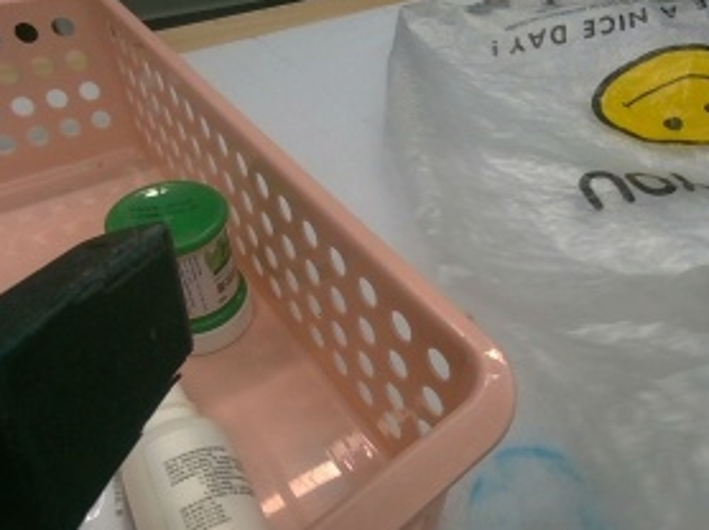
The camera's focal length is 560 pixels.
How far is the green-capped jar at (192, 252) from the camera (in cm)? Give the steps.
Real span ≈ 6.2 cm
Edge pixels: (146, 187), (245, 326)
Span in pixels = √((245 - 146)² + (326 - 187)²) = 171 px
Depth = focal length × real span / span in pixels = 560 × 6.2 / 171 = 20.3 cm
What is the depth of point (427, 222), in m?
0.280
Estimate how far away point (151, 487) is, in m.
0.149
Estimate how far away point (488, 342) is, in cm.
12.4
